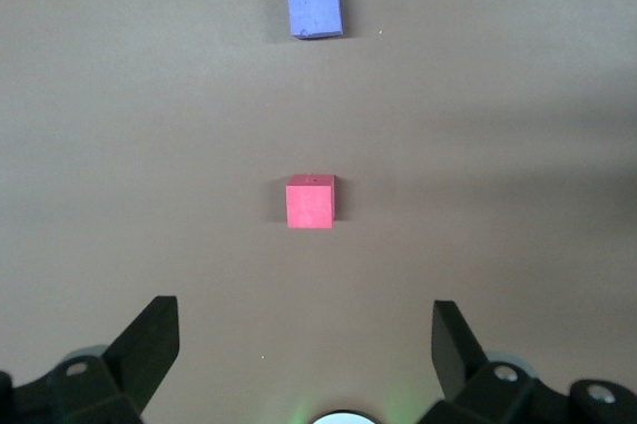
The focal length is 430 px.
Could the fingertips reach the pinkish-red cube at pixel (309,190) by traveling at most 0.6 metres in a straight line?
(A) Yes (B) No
(A)
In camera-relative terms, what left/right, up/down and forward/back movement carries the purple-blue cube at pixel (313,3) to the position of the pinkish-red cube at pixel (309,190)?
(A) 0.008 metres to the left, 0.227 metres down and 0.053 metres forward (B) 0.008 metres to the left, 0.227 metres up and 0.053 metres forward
(A)
